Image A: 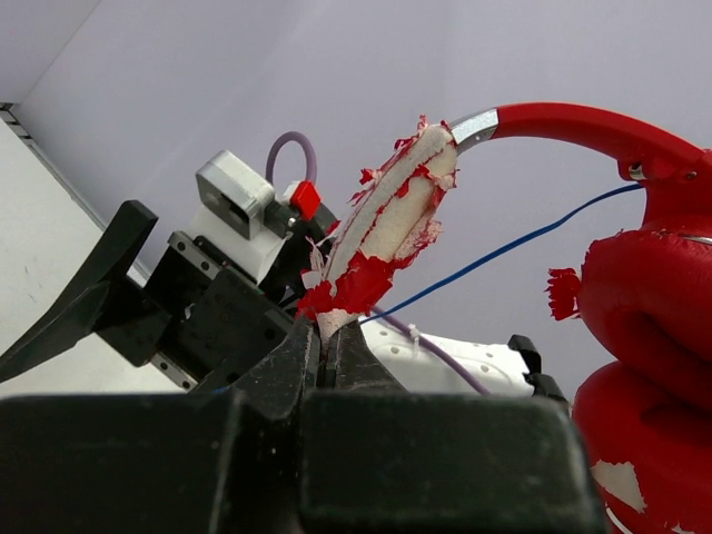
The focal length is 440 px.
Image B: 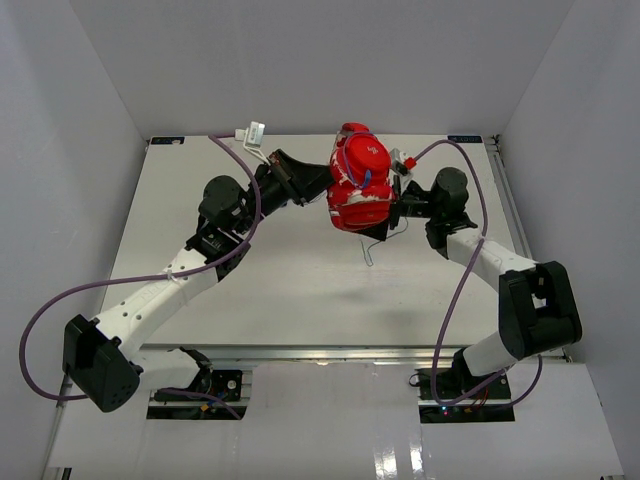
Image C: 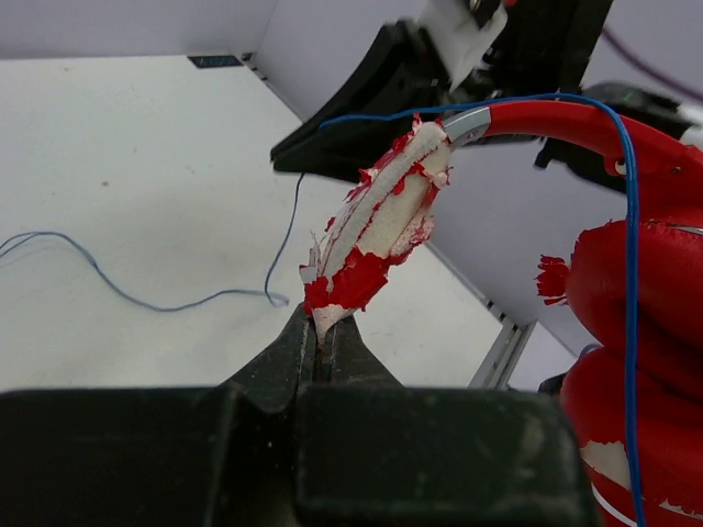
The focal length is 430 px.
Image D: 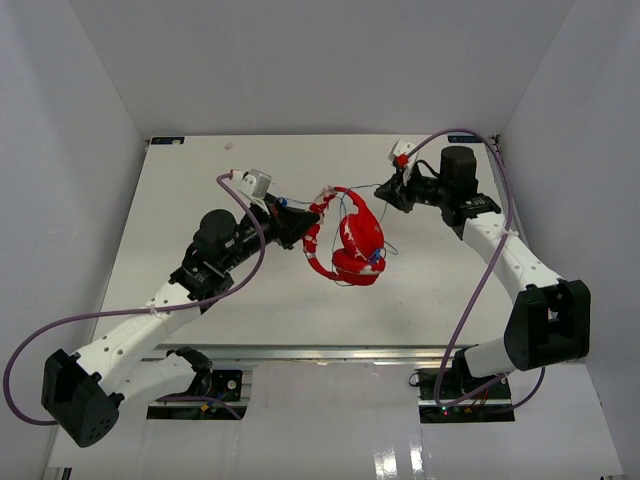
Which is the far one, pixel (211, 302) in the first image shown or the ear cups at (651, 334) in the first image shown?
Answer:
Out of pixel (211, 302) in the first image shown and the ear cups at (651, 334) in the first image shown, the one further from the camera is pixel (211, 302) in the first image shown.
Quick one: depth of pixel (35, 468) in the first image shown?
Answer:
Pixel (35, 468) in the first image shown sits 3.1 centimeters from the camera.
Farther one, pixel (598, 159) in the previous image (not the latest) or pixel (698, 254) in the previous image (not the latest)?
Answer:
For pixel (598, 159) in the previous image (not the latest) versus pixel (698, 254) in the previous image (not the latest), the deeper object is pixel (598, 159) in the previous image (not the latest).
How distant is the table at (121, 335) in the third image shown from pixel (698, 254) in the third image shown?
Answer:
In the real scene, pixel (698, 254) in the third image shown and the table at (121, 335) in the third image shown are separated by 42.7 centimeters, point to point.
